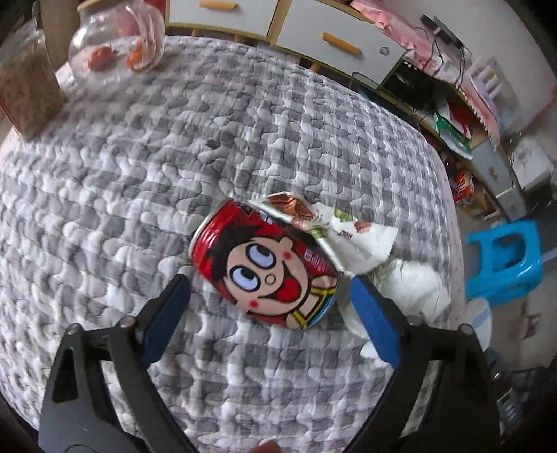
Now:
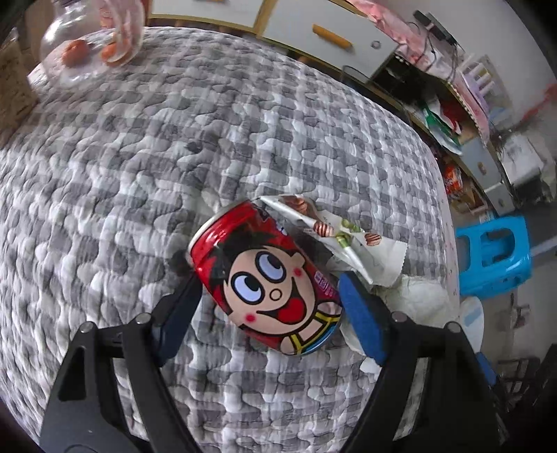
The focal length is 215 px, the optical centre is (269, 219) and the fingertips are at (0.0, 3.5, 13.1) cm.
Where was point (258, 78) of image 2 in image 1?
[270, 85]
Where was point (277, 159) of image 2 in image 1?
[286, 156]
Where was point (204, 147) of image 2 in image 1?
[221, 144]
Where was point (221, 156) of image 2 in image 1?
[236, 152]
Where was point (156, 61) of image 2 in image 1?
[178, 68]
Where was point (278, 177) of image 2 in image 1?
[286, 171]
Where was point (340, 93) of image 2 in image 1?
[346, 98]
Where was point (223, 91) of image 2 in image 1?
[238, 96]
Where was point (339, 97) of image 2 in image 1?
[345, 101]
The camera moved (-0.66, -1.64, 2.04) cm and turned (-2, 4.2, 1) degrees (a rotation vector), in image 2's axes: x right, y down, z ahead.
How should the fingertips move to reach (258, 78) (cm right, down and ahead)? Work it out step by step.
Same point in image 1: (270, 85)
Lens distortion: too large to triangulate
Depth: about 20.2 cm
Right of the camera: about -1.3 cm
Down from the camera: about -15.8 cm
From the fingertips = (right, down, depth) - fingertips = (-1.3, -15.8, 20.2) - (0.0, 3.5, 13.1) = (-1.3, -19.3, 7.1) cm
Is that point where the fingertips would close? no
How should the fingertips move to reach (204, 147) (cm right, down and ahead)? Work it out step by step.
Same point in image 1: (221, 144)
Lens distortion: small
With the camera's turn undone = (221, 144) rotated by (2, -4.2, -1) degrees = (202, 135)
Disparity in y = 135 - 147 = -12 px
Pixels from centre = 135 - 219 = -84 px
Depth = (focal length * move down - pixels from centre * move ahead) / disparity = (215 * (-1.64) - (-84) * 2.04) / (-12) = (-352.6 - (-171.36)) / (-12) = -181.24 / (-12) = 15.1 cm
Right of the camera: about -5.0 cm
Down from the camera: about -5.5 cm
From the fingertips = (right, down, depth) - fingertips = (-5.0, -5.5, 15.1) - (0.0, 3.5, 13.1) = (-5.0, -9.0, 2.0) cm
Is that point where the fingertips would close? no
